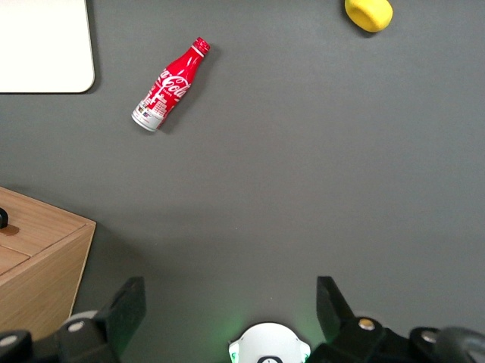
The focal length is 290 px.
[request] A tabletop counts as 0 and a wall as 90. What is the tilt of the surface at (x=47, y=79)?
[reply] 1 deg.
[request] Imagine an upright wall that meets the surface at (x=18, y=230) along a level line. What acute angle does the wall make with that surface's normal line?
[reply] 88 deg.
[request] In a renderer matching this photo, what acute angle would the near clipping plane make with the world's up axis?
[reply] 77 deg.
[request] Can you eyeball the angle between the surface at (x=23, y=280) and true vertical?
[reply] 1 deg.
